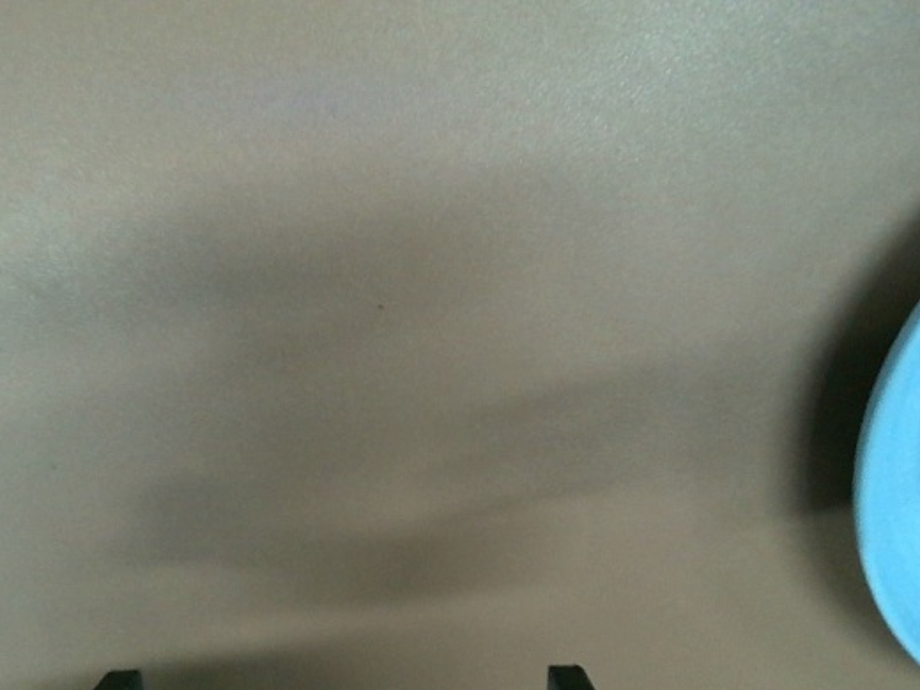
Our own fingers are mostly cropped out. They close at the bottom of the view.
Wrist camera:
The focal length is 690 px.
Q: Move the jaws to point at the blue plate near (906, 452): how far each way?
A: Approximately 0.160 metres right and 0.048 metres up.
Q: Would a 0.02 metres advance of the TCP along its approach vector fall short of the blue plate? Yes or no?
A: Yes.
